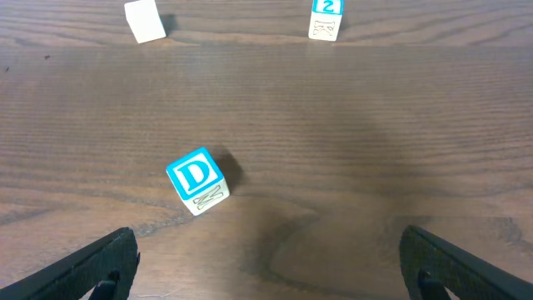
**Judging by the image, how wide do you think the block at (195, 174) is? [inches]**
For the block at (195, 174), the width is 1.2 inches.

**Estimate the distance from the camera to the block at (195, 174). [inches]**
Seen from the camera, the block at (195, 174) lies at a depth of 7.0 inches.

